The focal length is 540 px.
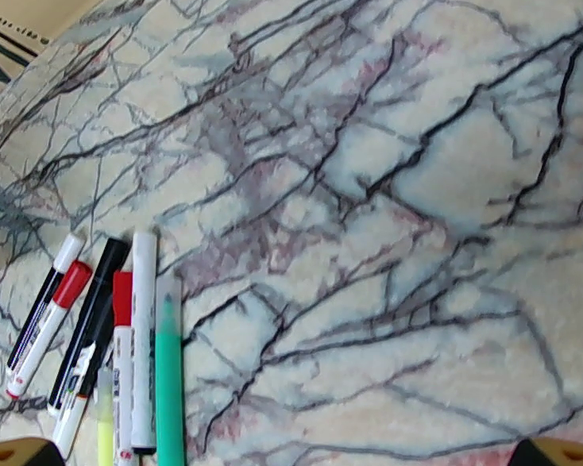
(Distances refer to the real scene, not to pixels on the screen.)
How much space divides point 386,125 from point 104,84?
304 millimetres

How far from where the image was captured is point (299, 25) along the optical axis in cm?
33.3

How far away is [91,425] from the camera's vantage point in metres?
0.337

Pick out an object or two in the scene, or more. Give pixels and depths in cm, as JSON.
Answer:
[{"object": "pens", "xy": [103, 352], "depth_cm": 34.4}]

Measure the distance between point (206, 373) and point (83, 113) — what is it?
0.301m

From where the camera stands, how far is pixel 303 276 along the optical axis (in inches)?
10.83

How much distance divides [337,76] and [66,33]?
16.74 inches

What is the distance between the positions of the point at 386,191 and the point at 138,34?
0.314 meters

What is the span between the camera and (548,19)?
0.232 m

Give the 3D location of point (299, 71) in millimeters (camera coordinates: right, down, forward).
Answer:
(5, -99, 320)

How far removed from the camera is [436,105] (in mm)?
258

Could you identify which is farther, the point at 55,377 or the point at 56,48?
the point at 56,48

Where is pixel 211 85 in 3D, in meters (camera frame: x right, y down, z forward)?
(-0.057, -0.103, 0.366)

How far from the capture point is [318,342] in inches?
10.21

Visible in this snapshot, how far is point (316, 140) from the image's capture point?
0.297m

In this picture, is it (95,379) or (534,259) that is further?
(95,379)

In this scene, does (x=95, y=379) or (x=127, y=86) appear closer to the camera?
(x=95, y=379)

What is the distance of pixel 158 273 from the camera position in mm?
339
